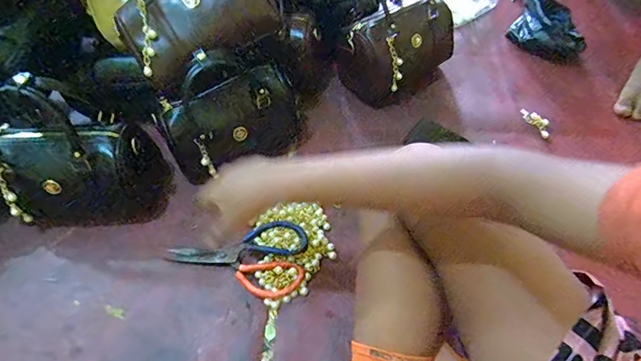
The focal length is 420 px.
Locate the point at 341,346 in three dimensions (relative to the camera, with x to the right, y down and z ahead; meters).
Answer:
(0.030, 0.237, 0.600)

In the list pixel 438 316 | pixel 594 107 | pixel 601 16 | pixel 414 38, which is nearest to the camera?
pixel 438 316

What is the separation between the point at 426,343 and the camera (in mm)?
481

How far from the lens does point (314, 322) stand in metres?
0.61

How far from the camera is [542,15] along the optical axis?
3.118 ft

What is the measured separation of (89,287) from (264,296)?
0.909 feet

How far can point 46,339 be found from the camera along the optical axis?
25.14 inches

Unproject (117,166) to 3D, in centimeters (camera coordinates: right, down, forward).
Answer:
(-31.3, -2.3, 66.4)

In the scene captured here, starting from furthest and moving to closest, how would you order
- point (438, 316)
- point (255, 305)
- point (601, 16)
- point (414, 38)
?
point (601, 16) → point (414, 38) → point (255, 305) → point (438, 316)

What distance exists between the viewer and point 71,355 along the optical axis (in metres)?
0.62

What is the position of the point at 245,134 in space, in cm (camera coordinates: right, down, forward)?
(-12.6, -7.8, 71.4)

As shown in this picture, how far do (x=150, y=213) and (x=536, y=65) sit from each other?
88.3cm

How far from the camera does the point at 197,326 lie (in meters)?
0.63

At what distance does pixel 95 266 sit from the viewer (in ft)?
2.23

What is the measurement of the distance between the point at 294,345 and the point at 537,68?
0.82 meters

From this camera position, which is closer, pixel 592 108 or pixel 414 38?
pixel 414 38

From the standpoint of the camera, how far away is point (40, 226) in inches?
27.38

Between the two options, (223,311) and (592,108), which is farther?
(592,108)

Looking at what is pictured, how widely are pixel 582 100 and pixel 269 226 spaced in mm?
744

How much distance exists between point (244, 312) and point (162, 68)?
15.31 inches

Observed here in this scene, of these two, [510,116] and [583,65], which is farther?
[583,65]

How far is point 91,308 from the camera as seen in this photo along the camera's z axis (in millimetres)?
652

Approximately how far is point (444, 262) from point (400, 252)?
53 mm
